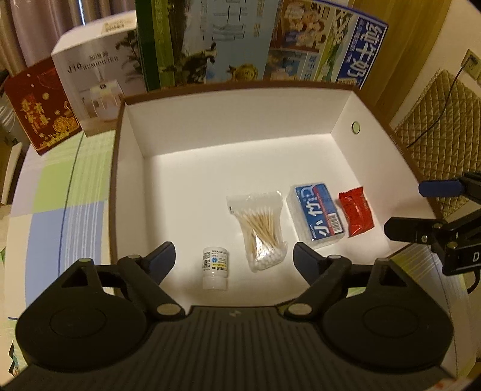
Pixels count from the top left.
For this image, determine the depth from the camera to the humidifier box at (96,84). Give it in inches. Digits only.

10

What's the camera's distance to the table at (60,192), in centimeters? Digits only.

28

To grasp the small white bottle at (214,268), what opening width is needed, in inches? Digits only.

1

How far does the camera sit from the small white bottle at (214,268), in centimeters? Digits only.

23

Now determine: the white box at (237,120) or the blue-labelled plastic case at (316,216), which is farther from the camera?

white box

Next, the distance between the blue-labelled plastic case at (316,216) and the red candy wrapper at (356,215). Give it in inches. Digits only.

3

